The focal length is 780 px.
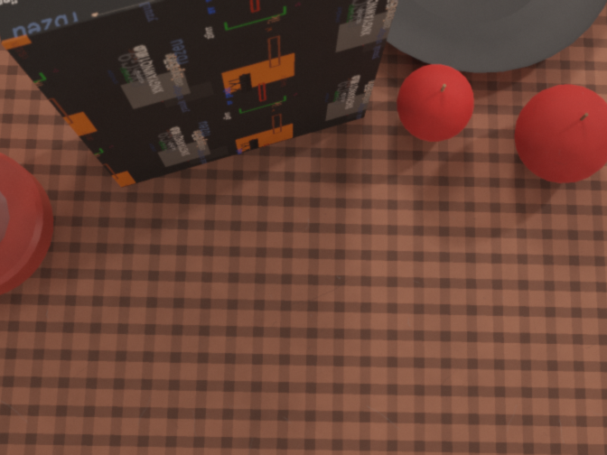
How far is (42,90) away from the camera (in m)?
0.428

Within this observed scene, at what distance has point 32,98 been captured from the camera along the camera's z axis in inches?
25.58

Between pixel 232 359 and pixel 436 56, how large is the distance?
0.296 m

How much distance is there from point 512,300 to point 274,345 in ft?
0.636

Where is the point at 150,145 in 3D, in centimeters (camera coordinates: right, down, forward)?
(-10.9, -5.8, 56.2)

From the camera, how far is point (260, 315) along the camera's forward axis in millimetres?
618

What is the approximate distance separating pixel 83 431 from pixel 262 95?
0.289 metres

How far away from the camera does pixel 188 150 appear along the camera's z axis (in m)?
0.597

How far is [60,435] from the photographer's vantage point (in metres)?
0.597

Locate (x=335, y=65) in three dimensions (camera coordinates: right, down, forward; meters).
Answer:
(0.021, -0.108, 0.521)

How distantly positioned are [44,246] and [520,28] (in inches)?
16.92

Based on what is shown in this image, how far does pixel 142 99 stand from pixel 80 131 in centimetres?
4.9

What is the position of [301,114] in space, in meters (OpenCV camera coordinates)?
(-0.002, -0.086, 0.595)

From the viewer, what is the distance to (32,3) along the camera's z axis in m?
0.372

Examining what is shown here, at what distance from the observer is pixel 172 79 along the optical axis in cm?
46.5

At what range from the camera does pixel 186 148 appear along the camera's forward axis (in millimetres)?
591

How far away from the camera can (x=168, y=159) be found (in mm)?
603
